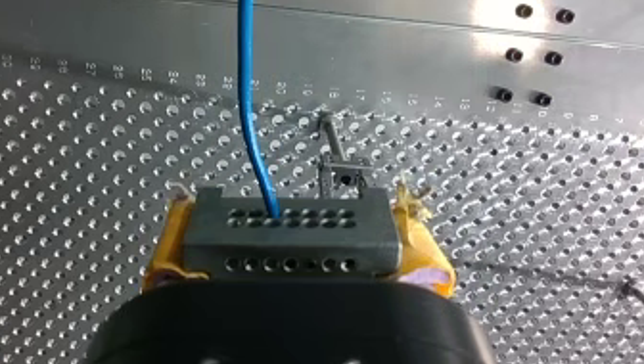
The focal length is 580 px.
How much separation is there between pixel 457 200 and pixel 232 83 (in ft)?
0.697

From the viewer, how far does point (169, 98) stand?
1.500ft

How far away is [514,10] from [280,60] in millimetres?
179

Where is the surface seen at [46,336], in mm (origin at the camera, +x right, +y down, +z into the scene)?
(-259, 145, 531)

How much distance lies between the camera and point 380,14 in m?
0.442

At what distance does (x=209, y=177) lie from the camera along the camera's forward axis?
48.6cm

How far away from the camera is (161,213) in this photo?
492 mm

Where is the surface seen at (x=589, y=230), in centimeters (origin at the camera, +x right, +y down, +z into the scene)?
(23.2, 4.3, 51.5)

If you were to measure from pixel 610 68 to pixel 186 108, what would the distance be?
33.3 centimetres

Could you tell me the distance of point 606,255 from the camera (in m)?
0.524

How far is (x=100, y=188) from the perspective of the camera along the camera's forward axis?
0.481 metres

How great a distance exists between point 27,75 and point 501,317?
45.9 centimetres

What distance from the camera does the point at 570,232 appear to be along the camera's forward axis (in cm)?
51.5

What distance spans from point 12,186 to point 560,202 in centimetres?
46.5

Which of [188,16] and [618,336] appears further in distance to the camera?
[618,336]

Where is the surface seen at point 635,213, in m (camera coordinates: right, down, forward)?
(0.268, 0.027, 0.511)

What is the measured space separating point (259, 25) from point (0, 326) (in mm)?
367

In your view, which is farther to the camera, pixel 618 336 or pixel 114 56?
pixel 618 336

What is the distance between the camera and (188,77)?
0.452m

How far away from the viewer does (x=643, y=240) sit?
52.0cm
